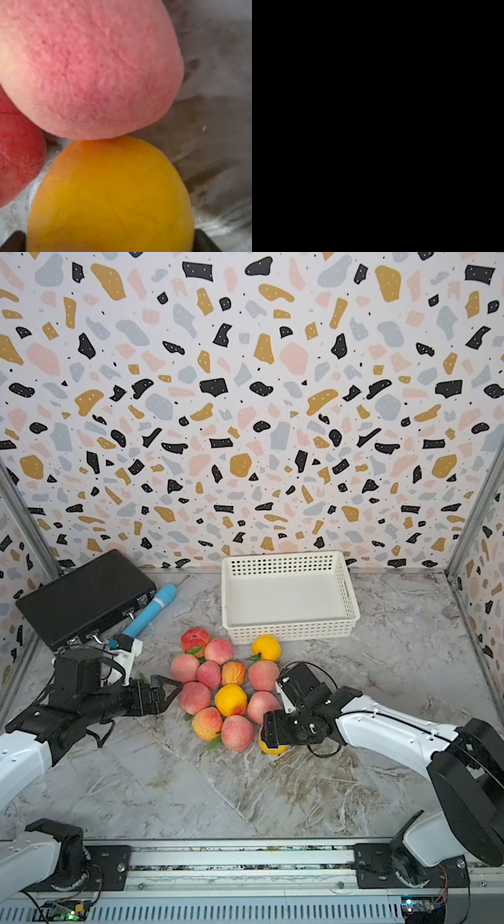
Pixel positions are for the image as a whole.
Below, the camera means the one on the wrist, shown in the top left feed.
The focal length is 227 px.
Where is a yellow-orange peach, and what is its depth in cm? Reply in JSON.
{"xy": [112, 209], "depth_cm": 7.6}
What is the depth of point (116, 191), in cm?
7.9
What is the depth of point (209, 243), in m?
0.084
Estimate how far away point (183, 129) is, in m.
0.118
